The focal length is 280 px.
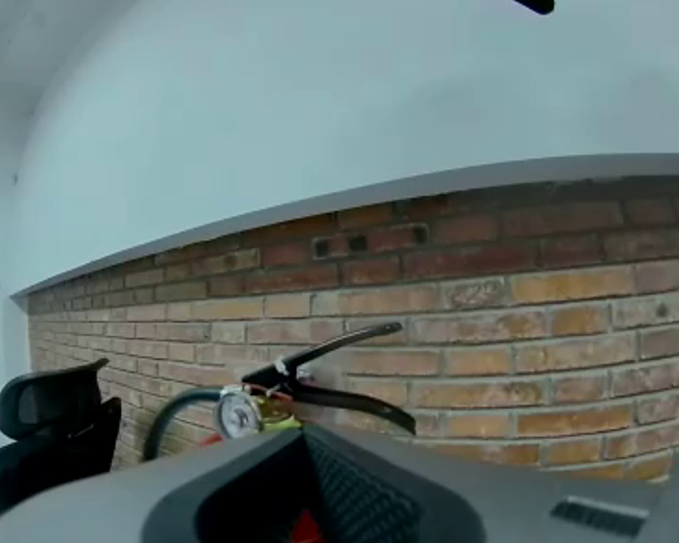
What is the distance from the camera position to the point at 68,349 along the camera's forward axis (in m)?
0.985

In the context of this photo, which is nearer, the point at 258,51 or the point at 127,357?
the point at 258,51

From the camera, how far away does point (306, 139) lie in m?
0.447

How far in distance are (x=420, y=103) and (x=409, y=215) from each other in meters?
0.205

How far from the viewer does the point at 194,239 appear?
61.9cm

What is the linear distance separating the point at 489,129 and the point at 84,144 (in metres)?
1.285

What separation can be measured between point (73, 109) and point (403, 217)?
1585mm

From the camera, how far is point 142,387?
0.748 metres

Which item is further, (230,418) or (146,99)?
(146,99)

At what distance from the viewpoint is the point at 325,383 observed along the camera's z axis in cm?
55.4

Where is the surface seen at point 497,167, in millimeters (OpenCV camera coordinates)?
(223, -147, 369)

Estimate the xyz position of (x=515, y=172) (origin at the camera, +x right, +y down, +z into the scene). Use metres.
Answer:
(0.265, -0.148, 0.386)

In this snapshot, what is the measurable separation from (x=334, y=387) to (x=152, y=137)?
0.760 m

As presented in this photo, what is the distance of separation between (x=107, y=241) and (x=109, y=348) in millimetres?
475

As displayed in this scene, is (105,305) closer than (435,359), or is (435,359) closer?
(435,359)

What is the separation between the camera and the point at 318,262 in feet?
1.927

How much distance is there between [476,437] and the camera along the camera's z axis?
0.447 m

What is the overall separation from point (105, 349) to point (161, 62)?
103.9 centimetres

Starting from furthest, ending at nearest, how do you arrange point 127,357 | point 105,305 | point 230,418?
point 105,305 > point 127,357 > point 230,418

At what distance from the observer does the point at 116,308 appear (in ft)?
2.738

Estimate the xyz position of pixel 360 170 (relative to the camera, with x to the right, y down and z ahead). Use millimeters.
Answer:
(34, -152, 417)

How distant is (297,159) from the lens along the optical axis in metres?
0.453

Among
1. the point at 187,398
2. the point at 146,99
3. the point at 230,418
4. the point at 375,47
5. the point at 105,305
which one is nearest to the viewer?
the point at 230,418
